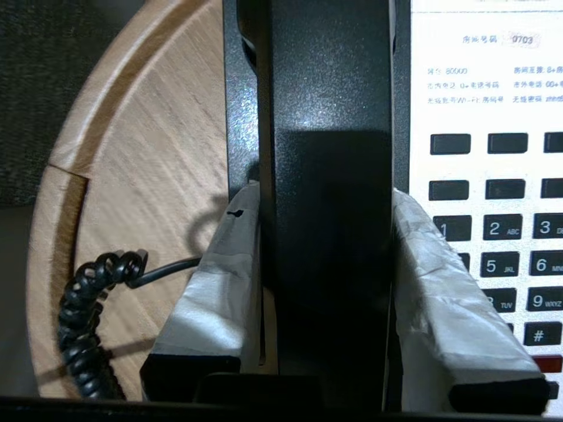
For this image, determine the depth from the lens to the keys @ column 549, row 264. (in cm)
Approx. 15.0cm
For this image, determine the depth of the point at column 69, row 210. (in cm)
Approx. 19.4cm
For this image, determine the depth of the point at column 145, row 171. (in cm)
Approx. 20.0cm
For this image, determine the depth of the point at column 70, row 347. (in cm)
Approx. 18.6cm
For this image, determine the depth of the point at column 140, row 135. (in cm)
Approx. 19.8cm
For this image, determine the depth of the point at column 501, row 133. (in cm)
Approx. 15.2cm
